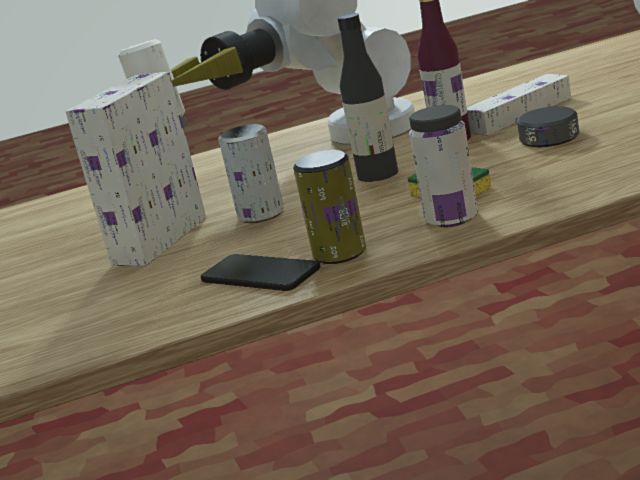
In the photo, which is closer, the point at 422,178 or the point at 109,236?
the point at 422,178

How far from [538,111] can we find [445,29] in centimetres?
18.0

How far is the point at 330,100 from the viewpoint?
197.13 inches

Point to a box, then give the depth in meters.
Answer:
(137,167), 1.338 meters

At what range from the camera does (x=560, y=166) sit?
1.39m

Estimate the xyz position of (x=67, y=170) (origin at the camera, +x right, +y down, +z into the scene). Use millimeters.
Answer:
(-1154, -318, 4781)

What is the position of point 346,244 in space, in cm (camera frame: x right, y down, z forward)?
(3.1, 0.5, 122.2)

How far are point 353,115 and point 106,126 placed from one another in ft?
1.16

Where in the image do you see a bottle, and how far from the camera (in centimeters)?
[365, 106], 144.0 centimeters

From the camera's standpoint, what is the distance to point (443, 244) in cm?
122.3

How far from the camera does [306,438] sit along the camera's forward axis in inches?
89.86

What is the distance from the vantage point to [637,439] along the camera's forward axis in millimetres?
2041

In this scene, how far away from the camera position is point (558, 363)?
236.2 cm

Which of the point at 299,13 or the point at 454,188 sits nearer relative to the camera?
the point at 454,188

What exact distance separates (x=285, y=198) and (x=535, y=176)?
35.3cm

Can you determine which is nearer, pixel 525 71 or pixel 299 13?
pixel 299 13

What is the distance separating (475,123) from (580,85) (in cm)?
25.0

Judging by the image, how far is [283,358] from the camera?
2.65m

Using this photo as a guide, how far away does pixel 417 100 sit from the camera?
183.8 centimetres
